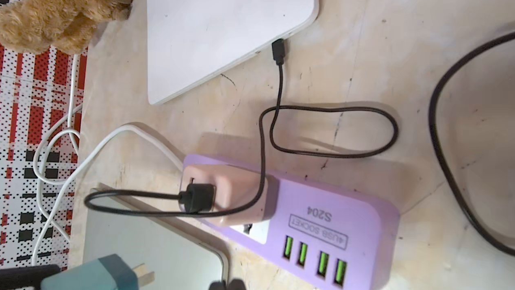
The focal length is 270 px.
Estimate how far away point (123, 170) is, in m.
0.383
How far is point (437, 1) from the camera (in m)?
0.144
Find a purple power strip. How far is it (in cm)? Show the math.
Location: (345, 225)
Edge pixels: (285, 269), (330, 185)
Size in pixels = √((330 − 285)² + (269 − 185)²) = 95 px
Actual size ≈ 5.2 cm
Distance from the camera = focal length × actual size ÷ size in pixels = 270 × 5.2 ÷ 95 = 14.8 cm
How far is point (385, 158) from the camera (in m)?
0.155
